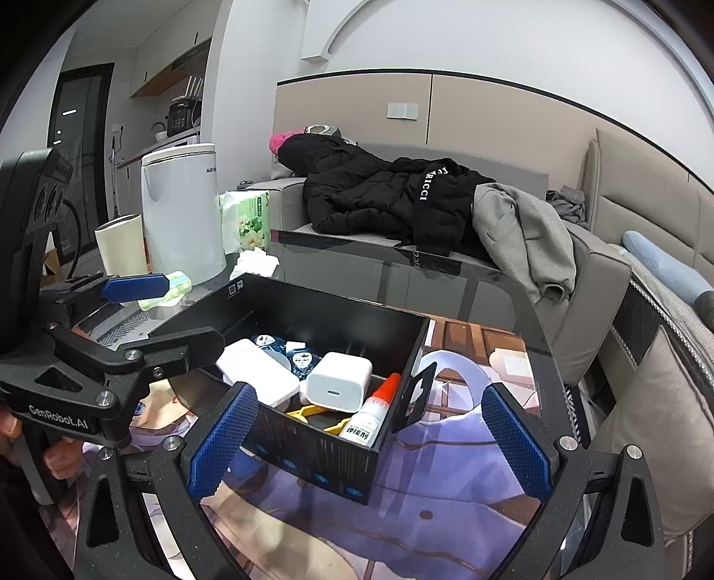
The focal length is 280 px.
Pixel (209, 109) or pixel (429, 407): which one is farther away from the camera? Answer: Pixel (209, 109)
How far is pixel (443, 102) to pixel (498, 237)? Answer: 37.6 in
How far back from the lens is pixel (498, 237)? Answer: 28.4 in
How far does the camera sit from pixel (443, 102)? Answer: 43.3 in
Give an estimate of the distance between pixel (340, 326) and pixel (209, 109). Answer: 62.2 in
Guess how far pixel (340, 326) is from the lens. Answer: 8.8 in
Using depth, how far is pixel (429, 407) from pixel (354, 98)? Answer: 65.3 in
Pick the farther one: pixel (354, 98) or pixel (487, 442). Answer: Pixel (354, 98)
